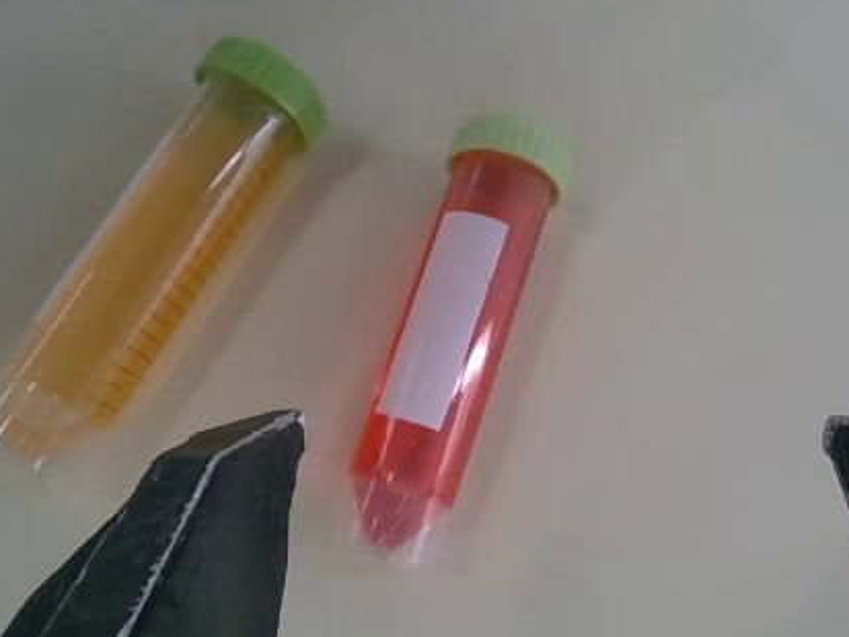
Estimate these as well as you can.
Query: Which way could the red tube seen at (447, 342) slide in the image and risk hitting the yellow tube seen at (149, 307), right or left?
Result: Left.
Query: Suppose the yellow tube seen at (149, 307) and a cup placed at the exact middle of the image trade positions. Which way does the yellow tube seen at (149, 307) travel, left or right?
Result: Right.
